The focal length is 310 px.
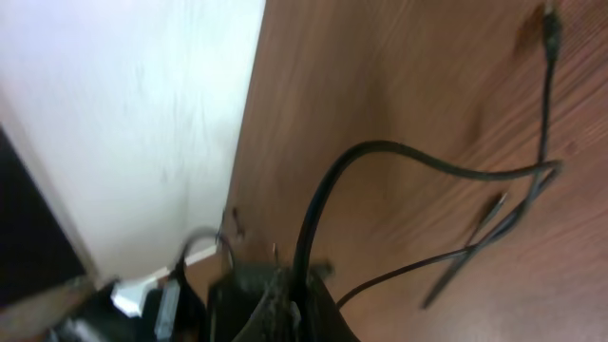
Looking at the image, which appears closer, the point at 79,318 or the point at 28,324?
the point at 79,318

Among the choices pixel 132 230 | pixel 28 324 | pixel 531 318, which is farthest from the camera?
pixel 28 324

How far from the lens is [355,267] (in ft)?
1.622

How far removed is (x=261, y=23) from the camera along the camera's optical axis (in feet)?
1.708

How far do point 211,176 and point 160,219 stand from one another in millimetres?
188

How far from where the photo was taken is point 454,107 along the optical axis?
0.297 meters

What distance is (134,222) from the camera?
2.521 feet

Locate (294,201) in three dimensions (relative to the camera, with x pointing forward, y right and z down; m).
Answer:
(0.591, -0.012, 0.059)

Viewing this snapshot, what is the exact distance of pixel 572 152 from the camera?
0.234 meters

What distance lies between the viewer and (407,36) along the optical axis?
316 millimetres

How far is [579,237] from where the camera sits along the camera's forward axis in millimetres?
246

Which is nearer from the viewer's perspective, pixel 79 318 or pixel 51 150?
pixel 79 318

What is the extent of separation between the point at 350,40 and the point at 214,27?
0.238 meters

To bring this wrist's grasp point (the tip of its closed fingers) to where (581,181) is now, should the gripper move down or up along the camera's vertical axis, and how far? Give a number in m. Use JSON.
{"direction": "up", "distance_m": 0.026}

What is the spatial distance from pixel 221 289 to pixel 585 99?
1.000 feet

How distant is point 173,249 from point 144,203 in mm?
313

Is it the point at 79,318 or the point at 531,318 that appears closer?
the point at 79,318

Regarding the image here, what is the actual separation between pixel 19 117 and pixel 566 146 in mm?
637

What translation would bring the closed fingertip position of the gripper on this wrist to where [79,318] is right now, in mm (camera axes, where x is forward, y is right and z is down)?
(129, -162, 73)

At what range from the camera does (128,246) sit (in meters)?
0.838

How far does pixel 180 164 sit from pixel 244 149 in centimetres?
14.9

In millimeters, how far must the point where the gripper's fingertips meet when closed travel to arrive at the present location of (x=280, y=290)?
21

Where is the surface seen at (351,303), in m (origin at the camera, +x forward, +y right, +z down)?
(0.533, 0.086, 0.230)

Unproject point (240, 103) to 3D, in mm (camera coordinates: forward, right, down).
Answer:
(654, -128, -144)

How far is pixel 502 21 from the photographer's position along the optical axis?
9.74 inches

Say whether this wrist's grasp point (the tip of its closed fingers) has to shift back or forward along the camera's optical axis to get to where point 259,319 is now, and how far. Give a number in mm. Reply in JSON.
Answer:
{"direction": "back", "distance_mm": 33}

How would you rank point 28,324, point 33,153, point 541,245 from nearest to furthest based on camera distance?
1. point 541,245
2. point 33,153
3. point 28,324
